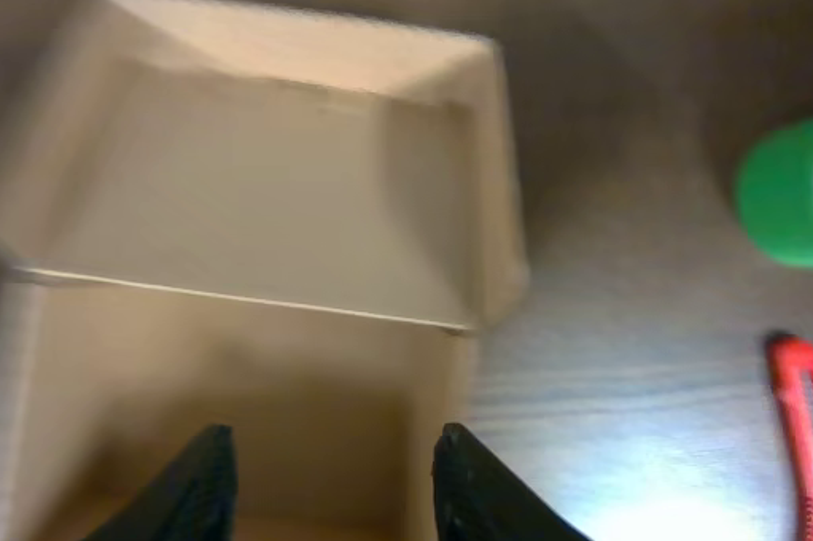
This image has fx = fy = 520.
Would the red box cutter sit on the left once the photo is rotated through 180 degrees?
yes
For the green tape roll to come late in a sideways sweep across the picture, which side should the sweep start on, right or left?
left
